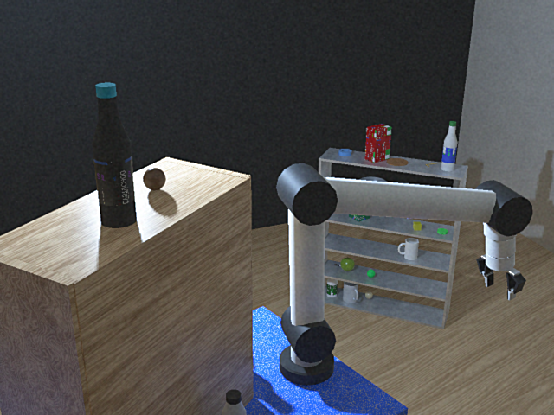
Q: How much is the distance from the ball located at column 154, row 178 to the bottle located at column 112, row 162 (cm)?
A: The distance of the ball located at column 154, row 178 from the bottle located at column 112, row 162 is about 17 centimeters.
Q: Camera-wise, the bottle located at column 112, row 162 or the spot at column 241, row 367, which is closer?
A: When the bottle located at column 112, row 162 and the spot at column 241, row 367 are compared by distance to the camera, the closer is the bottle located at column 112, row 162.
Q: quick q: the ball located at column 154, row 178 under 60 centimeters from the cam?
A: no
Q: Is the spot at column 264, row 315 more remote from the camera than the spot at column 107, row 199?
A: yes
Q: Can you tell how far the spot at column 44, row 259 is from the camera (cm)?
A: Looking through the camera, the spot at column 44, row 259 is about 101 centimeters away.
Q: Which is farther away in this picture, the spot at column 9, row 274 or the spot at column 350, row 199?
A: In this photo, of the spot at column 9, row 274 and the spot at column 350, row 199, the more distant one is the spot at column 350, row 199.
